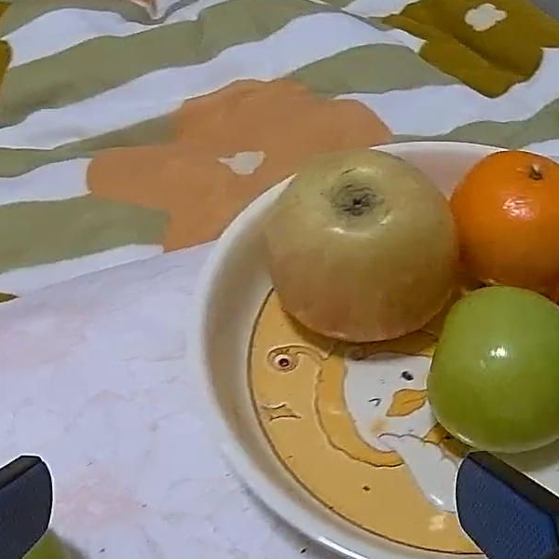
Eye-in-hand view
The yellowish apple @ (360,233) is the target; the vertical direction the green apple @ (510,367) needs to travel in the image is up.
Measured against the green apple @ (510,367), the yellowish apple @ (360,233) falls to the left in the image.
